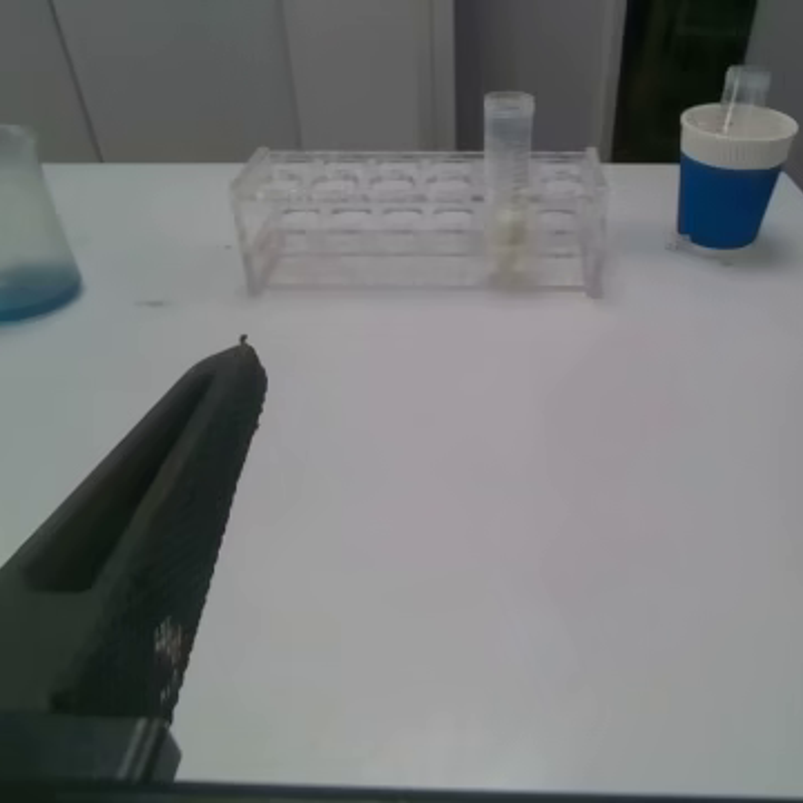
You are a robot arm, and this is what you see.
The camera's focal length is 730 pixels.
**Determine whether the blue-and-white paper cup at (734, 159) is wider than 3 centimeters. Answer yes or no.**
Yes.

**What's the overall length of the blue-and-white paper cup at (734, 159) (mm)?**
Probably 96 millimeters.

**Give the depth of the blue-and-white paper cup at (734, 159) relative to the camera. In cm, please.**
Maybe 47.9 centimeters.

